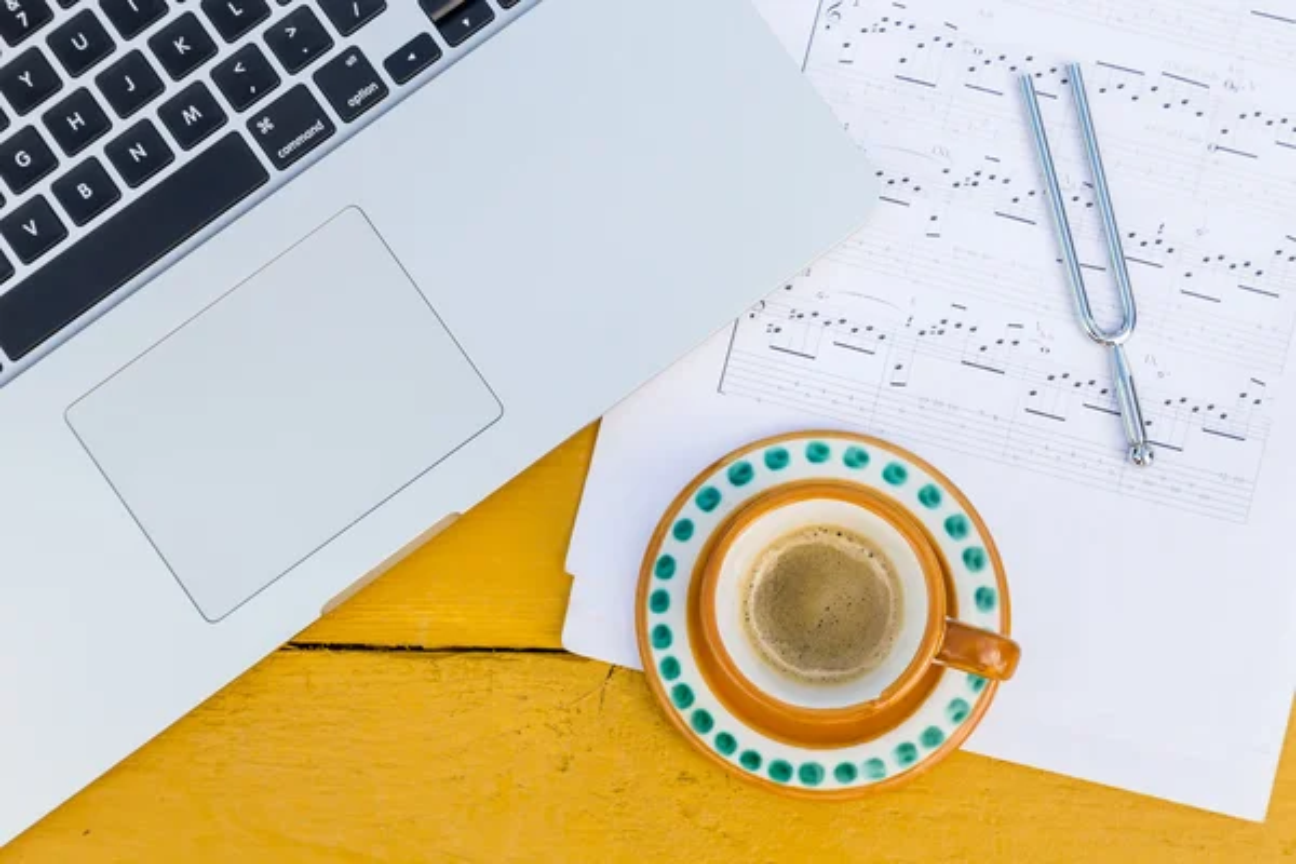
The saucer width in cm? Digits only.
10.9
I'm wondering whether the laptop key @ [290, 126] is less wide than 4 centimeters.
Yes.
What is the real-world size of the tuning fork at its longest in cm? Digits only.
12.1
